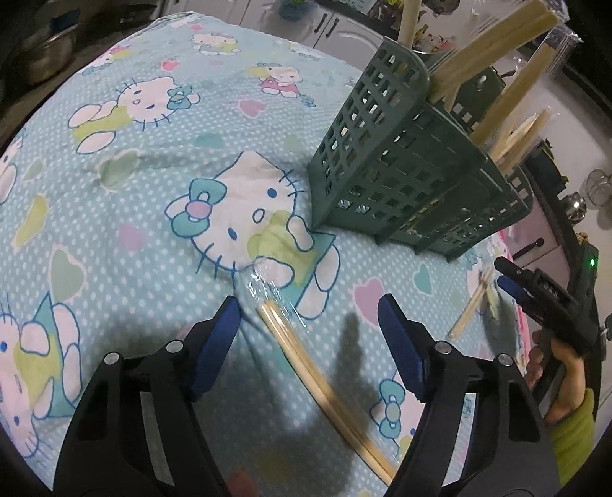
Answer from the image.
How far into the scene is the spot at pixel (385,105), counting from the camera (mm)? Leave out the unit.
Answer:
99
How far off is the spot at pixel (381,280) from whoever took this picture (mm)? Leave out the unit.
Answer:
163
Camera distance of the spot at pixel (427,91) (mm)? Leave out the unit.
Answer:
74
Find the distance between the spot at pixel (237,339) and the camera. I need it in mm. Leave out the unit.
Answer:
104
